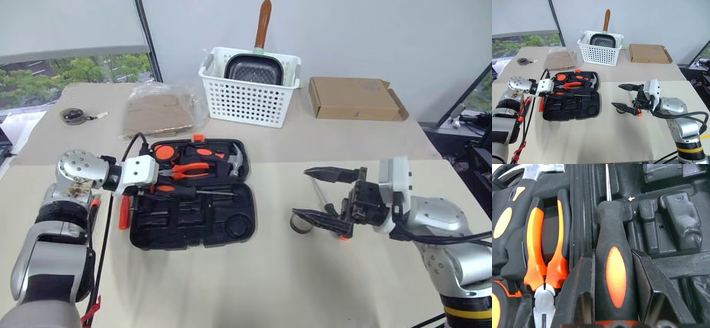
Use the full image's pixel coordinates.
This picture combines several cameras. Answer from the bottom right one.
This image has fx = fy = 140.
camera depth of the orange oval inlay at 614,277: 7 cm
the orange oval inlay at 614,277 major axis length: 3 cm
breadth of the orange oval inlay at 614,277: 1 cm
